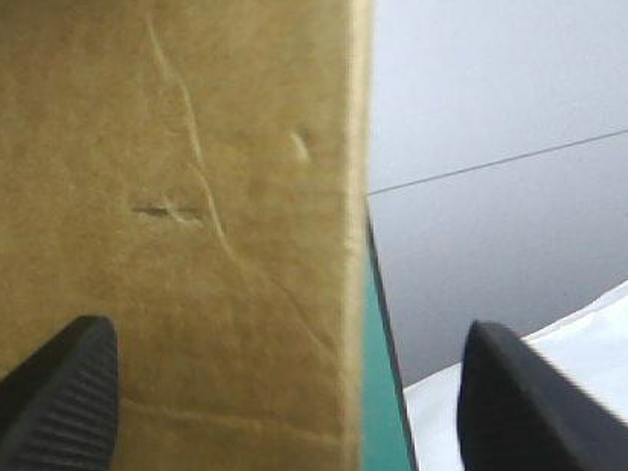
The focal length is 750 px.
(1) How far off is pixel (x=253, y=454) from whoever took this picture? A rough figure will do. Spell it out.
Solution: five inches
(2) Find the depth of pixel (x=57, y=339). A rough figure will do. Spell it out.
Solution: four inches
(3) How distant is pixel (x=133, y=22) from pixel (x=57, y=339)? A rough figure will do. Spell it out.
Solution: two inches
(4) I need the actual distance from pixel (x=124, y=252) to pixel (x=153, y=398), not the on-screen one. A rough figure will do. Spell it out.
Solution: one inch
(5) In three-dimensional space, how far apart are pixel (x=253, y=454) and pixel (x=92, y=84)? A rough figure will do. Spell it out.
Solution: three inches
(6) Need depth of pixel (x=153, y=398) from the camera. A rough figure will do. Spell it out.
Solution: five inches
